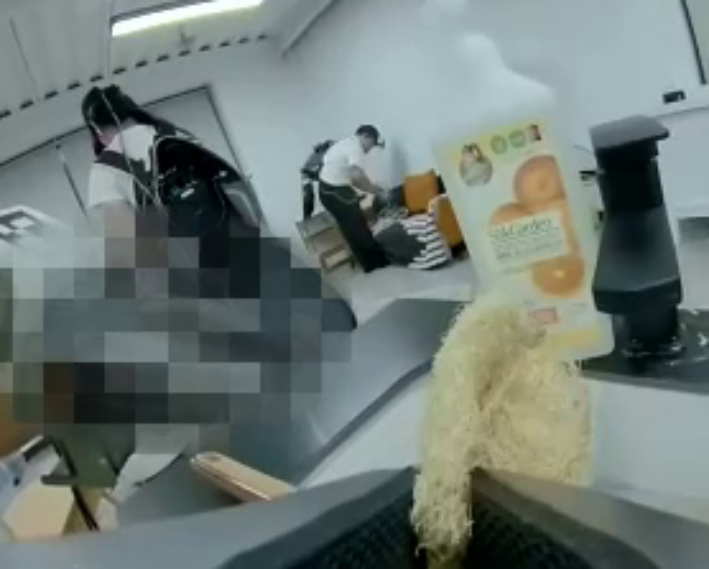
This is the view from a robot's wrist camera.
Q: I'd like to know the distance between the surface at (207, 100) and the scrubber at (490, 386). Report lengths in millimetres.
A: Approximately 4328 millimetres
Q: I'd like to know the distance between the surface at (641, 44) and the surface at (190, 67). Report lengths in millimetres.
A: Approximately 3920 millimetres
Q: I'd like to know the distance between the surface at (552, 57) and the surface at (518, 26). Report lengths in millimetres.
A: Approximately 344 millimetres
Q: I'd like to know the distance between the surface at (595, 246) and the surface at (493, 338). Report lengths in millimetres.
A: Approximately 178 millimetres
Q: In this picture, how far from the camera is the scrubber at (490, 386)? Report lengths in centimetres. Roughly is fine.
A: Approximately 11 centimetres
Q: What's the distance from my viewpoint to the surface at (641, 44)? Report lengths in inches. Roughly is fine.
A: Approximately 67 inches
